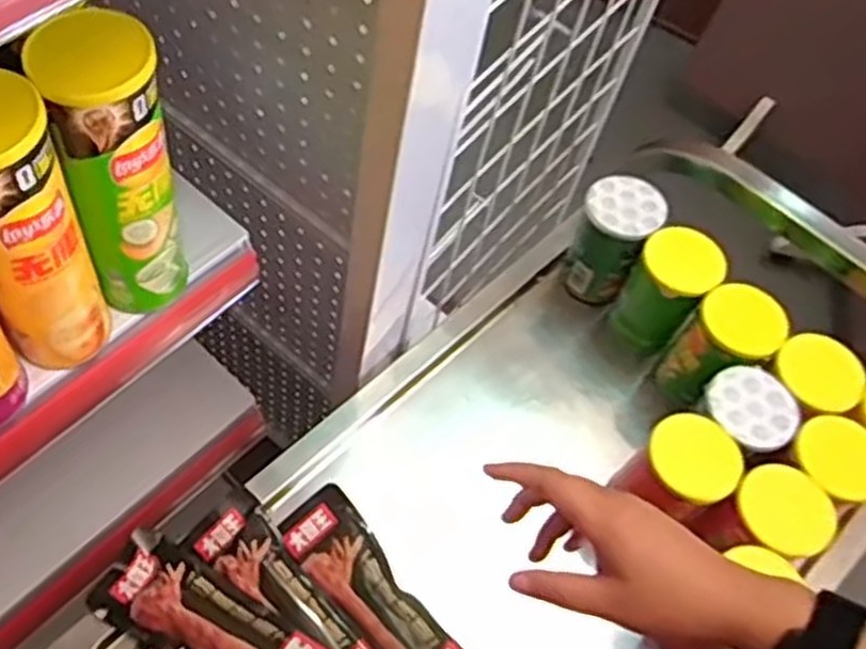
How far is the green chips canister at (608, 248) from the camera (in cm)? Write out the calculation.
Endpoints: (646, 180), (569, 294)
Real span ~ 13.2 cm
Apparent span = sqrt((646 - 569)**2 + (294 - 180)**2) = 138 px
Focal length ~ 850 px
Distance = focal length * real span / apparent span = 850 * 13.2 / 138 = 81.3 cm
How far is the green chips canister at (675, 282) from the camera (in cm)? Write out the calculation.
Endpoints: (708, 235), (617, 334)
Real span ~ 12.3 cm
Apparent span = sqrt((708 - 617)**2 + (334 - 235)**2) = 134 px
Distance = focal length * real span / apparent span = 850 * 12.3 / 134 = 78.0 cm
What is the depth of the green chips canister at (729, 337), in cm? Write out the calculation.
Endpoints: (652, 380), (782, 305)
Real span ~ 13.3 cm
Apparent span = sqrt((782 - 652)**2 + (380 - 305)**2) = 150 px
Distance = focal length * real span / apparent span = 850 * 13.3 / 150 = 75.4 cm
